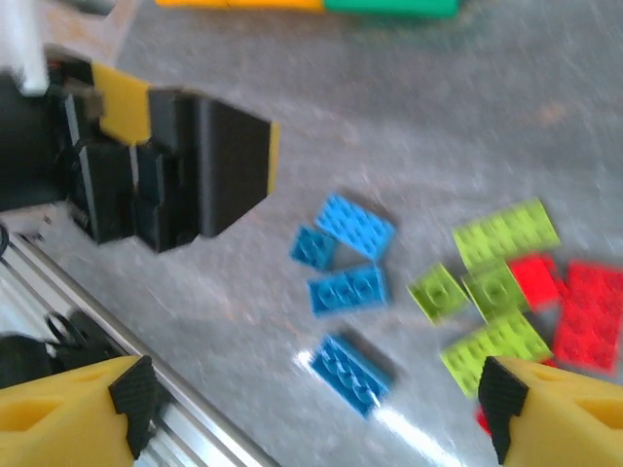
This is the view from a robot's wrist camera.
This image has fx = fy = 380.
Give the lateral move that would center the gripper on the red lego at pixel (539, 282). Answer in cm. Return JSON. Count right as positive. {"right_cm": 14.4}
